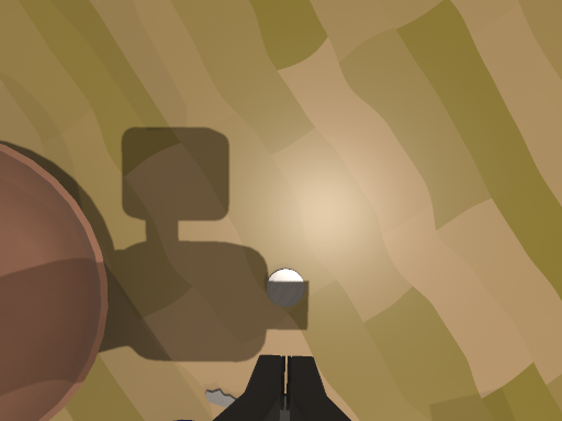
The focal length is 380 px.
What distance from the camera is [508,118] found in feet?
0.674

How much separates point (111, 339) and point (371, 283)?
0.140 metres

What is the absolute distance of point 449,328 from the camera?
208mm

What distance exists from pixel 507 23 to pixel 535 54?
22 millimetres

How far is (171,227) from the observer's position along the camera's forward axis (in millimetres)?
200

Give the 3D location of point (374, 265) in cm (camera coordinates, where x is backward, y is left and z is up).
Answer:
(-20.5, -5.0, -3.0)

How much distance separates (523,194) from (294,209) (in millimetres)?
124

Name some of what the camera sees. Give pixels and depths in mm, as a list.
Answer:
- coin [285,287]: 201 mm

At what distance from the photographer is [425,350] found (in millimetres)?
208

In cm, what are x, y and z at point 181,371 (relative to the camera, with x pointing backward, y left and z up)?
(-20.2, 5.2, -8.5)

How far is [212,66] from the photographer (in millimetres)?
198

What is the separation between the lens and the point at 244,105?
0.199 m

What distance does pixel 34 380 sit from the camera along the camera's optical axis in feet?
0.609

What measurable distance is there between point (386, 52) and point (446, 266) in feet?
0.389

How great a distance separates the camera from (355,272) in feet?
0.672
